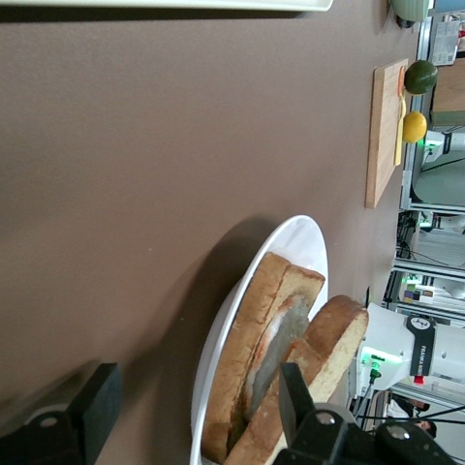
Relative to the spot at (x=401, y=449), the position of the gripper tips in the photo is higher.
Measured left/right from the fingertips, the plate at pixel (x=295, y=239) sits 6.2 centimetres right.
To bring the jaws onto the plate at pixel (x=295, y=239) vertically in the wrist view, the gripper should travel 5.1 centimetres up.
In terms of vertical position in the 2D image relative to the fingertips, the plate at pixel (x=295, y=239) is further up.
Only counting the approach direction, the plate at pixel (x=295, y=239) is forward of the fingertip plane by 10.6 centimetres.
